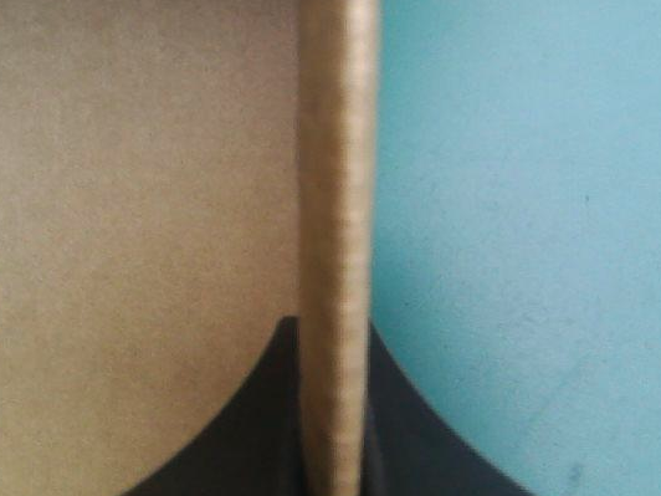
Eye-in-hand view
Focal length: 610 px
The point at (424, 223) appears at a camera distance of 14.2 inches.
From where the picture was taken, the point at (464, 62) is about 14.6 inches away.
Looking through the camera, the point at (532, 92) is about 14.2 inches away.
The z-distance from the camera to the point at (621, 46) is 14.0 inches.
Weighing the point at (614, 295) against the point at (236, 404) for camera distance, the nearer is the point at (236, 404).
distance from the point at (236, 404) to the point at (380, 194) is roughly 11.4 inches
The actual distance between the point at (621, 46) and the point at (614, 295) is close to 5.7 inches.
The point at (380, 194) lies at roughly 14.5 inches from the camera.
